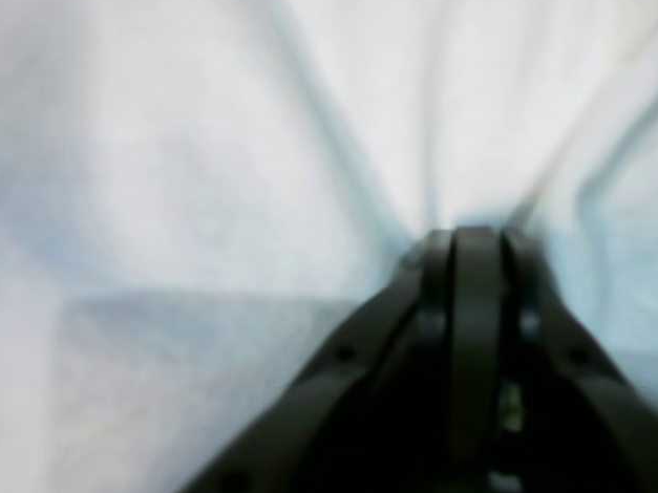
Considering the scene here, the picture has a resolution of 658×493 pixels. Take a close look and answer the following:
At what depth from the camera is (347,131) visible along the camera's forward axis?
0.133 m

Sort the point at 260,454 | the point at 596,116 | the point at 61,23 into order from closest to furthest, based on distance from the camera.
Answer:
the point at 260,454 < the point at 596,116 < the point at 61,23

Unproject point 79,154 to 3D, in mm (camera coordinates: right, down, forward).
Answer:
(-55, -20, 153)

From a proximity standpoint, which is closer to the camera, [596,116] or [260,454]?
[260,454]

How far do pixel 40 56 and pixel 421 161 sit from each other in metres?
0.095

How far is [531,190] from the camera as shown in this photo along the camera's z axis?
4.73 inches

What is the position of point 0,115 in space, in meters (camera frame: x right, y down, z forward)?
(-0.075, -0.030, 0.162)

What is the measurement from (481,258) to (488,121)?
0.041m

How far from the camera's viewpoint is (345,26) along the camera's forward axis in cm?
13.6

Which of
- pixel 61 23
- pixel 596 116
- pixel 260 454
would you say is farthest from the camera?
pixel 61 23

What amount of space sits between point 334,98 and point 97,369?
84 millimetres

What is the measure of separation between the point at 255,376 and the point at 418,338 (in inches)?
2.02

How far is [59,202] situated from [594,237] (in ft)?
0.404

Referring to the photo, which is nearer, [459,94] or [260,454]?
[260,454]

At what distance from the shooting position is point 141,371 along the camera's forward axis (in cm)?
14.3

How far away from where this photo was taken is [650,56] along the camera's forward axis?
0.114m

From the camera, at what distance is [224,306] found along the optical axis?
0.443 feet

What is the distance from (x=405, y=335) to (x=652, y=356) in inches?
2.20

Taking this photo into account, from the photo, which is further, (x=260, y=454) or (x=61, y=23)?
(x=61, y=23)

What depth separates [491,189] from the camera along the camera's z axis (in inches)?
4.85

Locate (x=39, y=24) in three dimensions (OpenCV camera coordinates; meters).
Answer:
(-0.065, -0.052, 0.162)

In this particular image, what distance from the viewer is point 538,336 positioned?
86 mm

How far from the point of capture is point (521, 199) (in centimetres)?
12.1
